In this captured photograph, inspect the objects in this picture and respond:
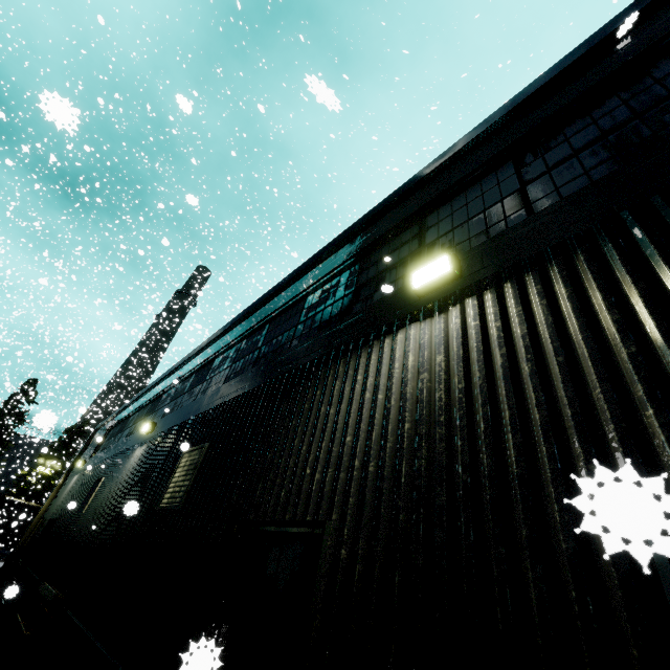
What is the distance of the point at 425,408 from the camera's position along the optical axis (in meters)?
2.64

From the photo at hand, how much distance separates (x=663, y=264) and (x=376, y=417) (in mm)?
2184

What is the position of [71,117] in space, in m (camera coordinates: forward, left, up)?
(1.41, 1.11, 0.91)

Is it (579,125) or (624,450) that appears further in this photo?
(579,125)

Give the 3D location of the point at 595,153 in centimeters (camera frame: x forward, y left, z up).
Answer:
(303, -235, 164)

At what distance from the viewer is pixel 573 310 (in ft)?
7.20

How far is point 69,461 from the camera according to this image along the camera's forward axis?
4903cm

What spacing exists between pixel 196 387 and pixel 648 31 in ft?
31.6

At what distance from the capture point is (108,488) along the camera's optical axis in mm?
9094

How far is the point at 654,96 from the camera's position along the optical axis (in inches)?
113

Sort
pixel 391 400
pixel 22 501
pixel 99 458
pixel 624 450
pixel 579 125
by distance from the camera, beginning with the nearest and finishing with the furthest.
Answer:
1. pixel 624 450
2. pixel 391 400
3. pixel 579 125
4. pixel 99 458
5. pixel 22 501

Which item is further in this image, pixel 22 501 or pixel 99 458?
pixel 22 501

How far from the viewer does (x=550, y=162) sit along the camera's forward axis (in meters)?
3.41

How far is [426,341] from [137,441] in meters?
9.78

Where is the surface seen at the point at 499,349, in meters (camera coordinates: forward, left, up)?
(2.44, -1.20, -0.10)

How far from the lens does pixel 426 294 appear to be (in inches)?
136

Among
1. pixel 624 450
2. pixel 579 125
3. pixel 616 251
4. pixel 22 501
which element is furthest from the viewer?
pixel 22 501

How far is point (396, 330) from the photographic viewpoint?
3494mm

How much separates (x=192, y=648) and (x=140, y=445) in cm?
896

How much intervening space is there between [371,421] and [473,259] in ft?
5.98

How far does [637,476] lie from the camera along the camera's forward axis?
0.57 metres

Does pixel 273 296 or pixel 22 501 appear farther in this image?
pixel 22 501

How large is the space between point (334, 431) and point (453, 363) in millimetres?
1357
